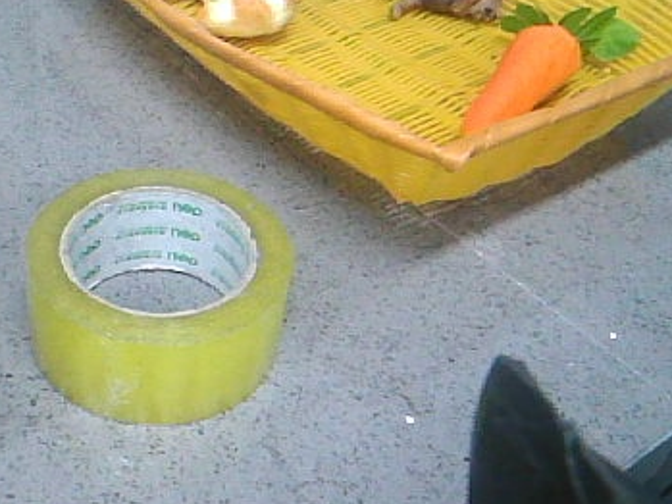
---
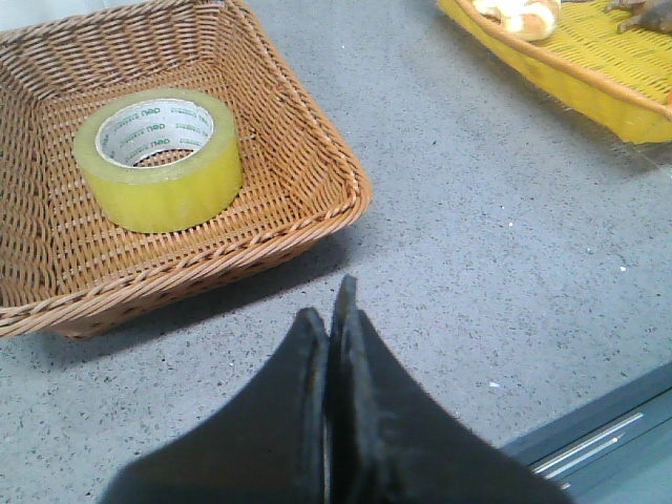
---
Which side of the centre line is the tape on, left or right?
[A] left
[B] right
A

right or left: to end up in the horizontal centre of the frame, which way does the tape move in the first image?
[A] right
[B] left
A

